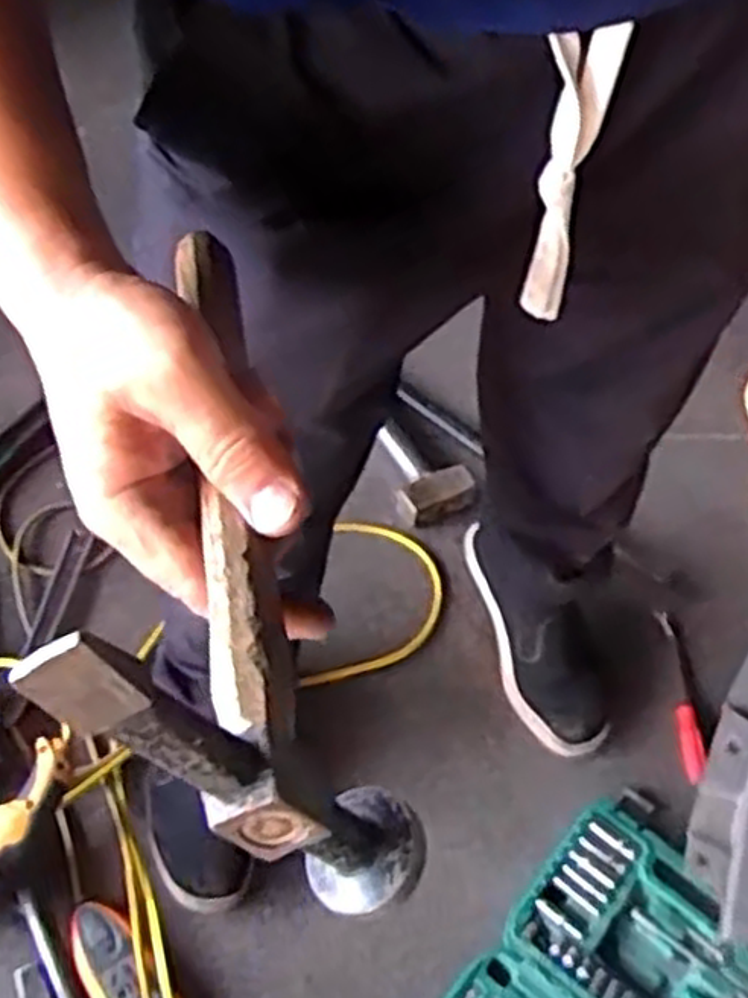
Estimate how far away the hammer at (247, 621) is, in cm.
32.6
